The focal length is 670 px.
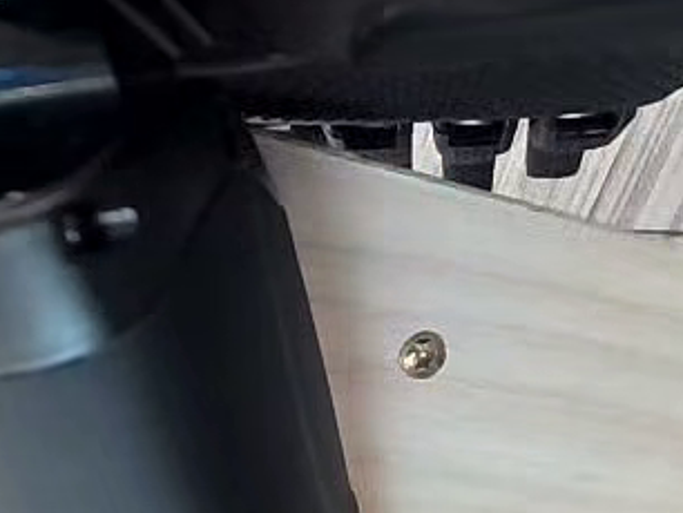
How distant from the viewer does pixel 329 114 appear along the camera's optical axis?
7.6cm

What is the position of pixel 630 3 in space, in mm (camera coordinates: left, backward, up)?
(-23, -53, 20)

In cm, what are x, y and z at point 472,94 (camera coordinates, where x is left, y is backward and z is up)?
(-1.4, -7.1, 1.7)

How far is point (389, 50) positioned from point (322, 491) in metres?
0.049

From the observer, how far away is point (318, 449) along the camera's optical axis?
0.078 m

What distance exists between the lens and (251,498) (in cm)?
6.4

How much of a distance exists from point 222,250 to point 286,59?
1.8 cm

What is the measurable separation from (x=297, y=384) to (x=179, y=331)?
0.070ft

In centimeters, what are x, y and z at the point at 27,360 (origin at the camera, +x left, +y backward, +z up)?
(2.3, -5.1, -0.8)

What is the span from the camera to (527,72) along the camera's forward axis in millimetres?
65

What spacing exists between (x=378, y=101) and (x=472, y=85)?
0.034 ft

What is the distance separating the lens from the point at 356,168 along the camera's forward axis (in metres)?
0.105

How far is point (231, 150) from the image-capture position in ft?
0.217

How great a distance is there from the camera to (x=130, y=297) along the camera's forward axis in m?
0.053

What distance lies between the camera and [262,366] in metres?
0.066

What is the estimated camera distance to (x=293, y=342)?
75 millimetres

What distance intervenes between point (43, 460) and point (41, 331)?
0.036 ft
